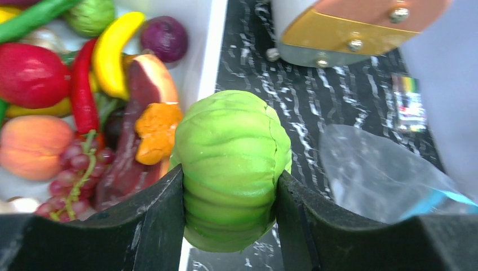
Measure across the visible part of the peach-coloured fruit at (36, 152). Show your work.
Real size ≈ 7.4 cm
Edges: (36, 116), (36, 180)
Size in the image = 180 − 116 = 64 px
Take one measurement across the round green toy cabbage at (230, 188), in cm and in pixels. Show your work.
Real size ≈ 8.8 cm
Edges: (230, 90), (230, 252)
Size in the image = 252 − 90 = 162 px
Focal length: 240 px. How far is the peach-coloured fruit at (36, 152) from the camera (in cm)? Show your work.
Depth = focal length × real size ÷ size in the image = 240 × 7.4 ÷ 64 = 27.8 cm
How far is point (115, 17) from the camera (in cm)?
36.3
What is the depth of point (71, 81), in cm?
29.4
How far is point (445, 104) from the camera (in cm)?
62.7
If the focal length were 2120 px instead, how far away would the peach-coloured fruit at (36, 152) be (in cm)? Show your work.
Depth = focal length × real size ÷ size in the image = 2120 × 7.4 ÷ 64 = 245.1 cm
